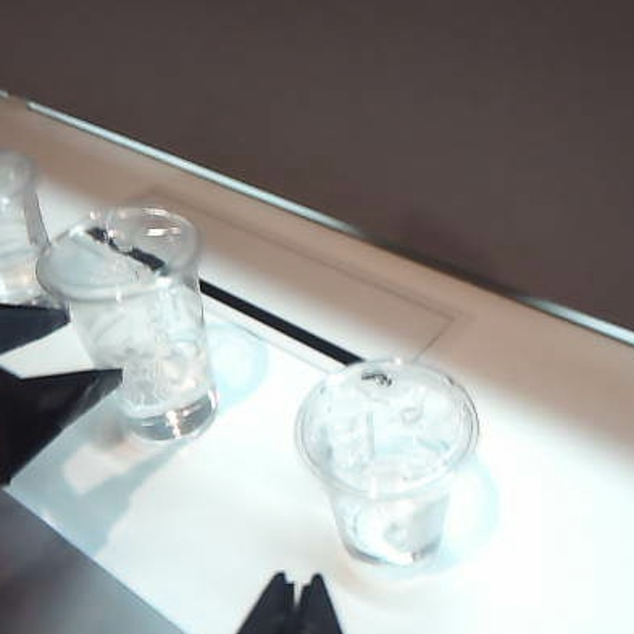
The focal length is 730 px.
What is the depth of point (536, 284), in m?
0.580
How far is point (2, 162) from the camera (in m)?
0.583
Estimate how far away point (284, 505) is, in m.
0.470
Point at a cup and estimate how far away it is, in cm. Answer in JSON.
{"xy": [387, 428], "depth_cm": 37.7}
